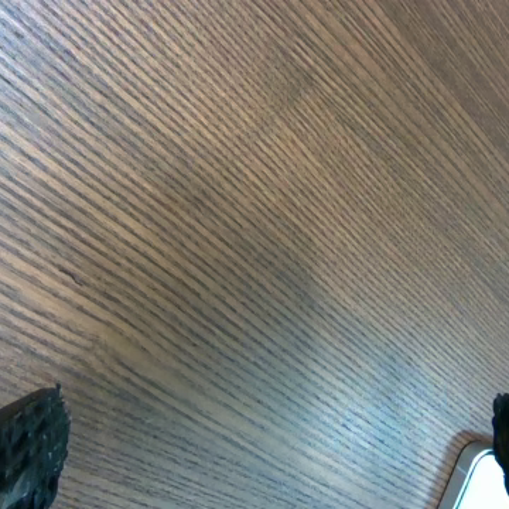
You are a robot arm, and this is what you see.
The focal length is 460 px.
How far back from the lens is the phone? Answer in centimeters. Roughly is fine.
around 19 cm
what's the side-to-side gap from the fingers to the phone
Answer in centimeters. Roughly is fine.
8 cm right
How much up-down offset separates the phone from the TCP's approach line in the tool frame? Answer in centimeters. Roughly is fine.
10 cm down
